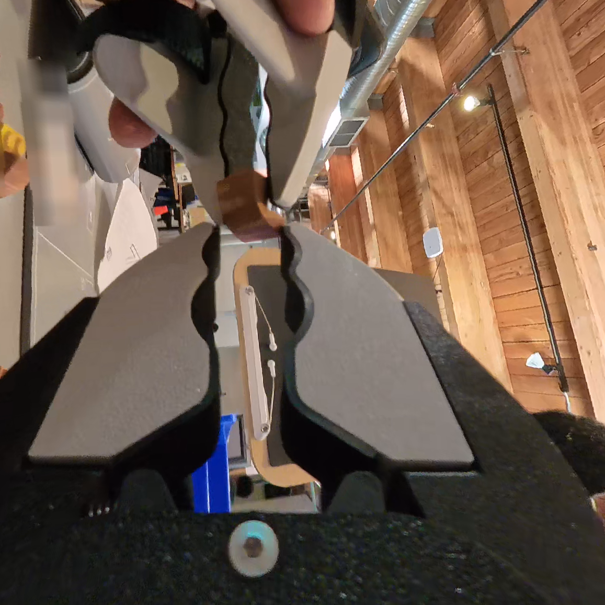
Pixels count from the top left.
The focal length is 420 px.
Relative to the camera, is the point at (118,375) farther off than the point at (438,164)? Nope
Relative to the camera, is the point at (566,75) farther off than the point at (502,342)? Nope
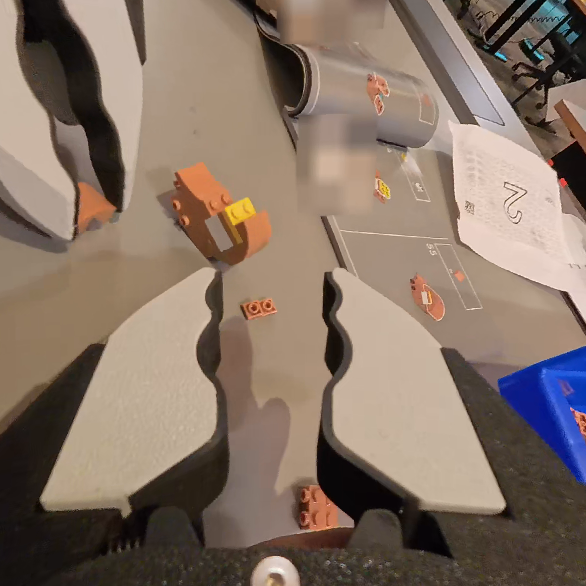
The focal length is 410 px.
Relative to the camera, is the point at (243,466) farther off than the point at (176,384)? Yep
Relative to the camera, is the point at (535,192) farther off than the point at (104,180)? Yep
